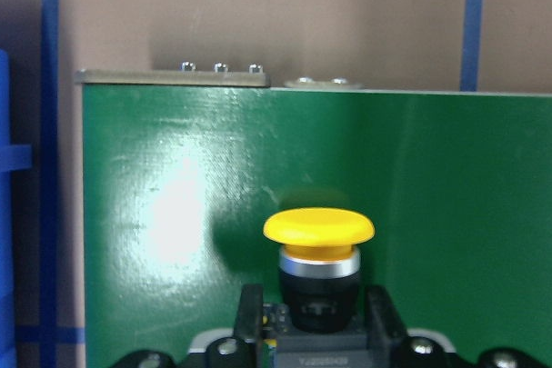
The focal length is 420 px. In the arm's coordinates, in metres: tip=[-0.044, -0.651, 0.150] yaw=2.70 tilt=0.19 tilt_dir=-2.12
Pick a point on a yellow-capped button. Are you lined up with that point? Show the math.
Yellow-capped button: pixel (319, 233)
Spot straight below the gripper: (319, 309)
Error right in the image ≈ 0.000 m
Error up in the image ≈ 0.029 m
Image right, in the arm's axes = (cos(yaw), sin(yaw)) = (cos(2.70), sin(2.70)) = (-0.904, 0.427)
Image up, in the arm's axes = (-sin(yaw), cos(yaw)) = (-0.427, -0.904)
Move = error right × image right + error up × image up = 0.000 × (-0.904, 0.427) + 0.029 × (-0.427, -0.904) = (-0.012, -0.026) m
Target = tip + move = (-0.044, -0.651) + (-0.012, -0.026) = (-0.056, -0.677) m
Length of the move = √((-0.012)² + (-0.026)²) = 0.029 m
Lined up (within 0.02 m)? 0.029 ≥ 0.02, so no
